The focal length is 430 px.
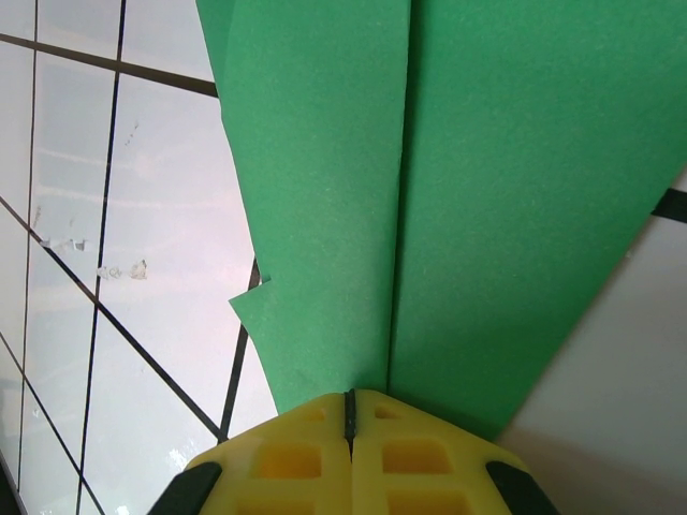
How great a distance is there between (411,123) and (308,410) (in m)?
0.06

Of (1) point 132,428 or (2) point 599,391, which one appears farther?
(1) point 132,428

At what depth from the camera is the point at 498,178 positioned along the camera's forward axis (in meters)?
0.07

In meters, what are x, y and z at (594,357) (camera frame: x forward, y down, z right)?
(0.066, 0.015, 0.039)

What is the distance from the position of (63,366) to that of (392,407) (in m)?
0.21

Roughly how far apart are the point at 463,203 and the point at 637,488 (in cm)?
5.2

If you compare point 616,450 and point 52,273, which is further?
point 52,273

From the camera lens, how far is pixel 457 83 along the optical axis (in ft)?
0.24

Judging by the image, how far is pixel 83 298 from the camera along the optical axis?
0.20 m

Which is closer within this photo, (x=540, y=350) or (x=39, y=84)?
(x=540, y=350)

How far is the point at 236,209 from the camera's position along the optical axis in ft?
0.39

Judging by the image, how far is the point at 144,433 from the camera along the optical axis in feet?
0.55

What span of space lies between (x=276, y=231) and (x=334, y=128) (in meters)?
0.03

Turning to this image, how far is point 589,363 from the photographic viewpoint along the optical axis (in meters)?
0.07

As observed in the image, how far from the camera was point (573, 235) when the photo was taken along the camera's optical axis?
65 mm

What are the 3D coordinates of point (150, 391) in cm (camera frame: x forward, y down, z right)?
(16.1, 4.9, -7.4)

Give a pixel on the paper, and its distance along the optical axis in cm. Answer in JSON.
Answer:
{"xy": [472, 182], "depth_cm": 7.4}

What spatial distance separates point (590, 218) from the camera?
0.06m
